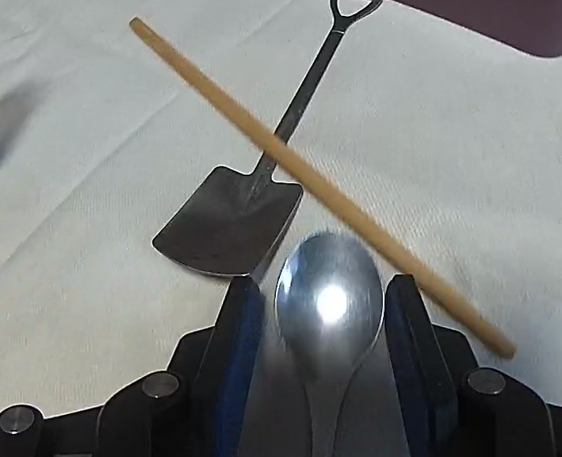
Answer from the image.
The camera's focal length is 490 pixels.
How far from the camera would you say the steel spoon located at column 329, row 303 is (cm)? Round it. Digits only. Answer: 12
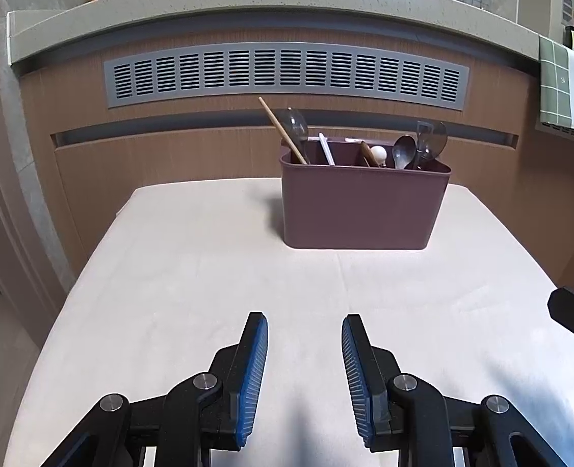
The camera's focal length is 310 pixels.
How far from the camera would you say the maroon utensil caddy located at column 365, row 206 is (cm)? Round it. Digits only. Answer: 33
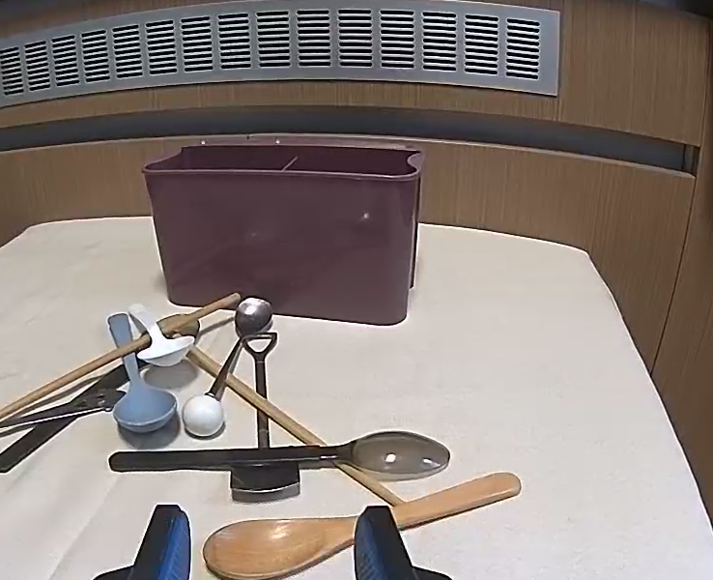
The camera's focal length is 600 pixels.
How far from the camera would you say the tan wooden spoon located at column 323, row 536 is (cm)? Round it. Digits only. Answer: 23
